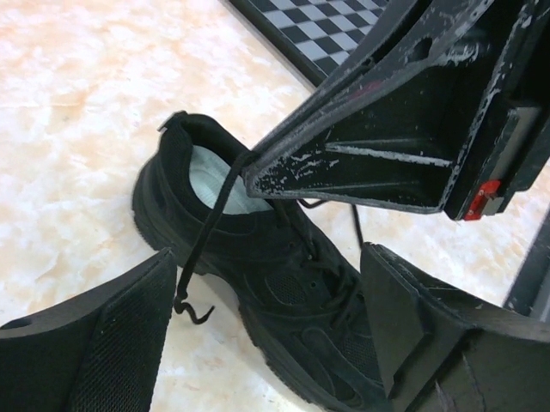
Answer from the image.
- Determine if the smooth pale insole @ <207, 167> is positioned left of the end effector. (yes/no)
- Yes.
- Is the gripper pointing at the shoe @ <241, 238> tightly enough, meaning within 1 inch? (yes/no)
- No.
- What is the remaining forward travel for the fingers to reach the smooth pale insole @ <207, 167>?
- 12.5 centimetres.
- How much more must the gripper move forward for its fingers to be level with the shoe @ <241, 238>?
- 5.9 centimetres.
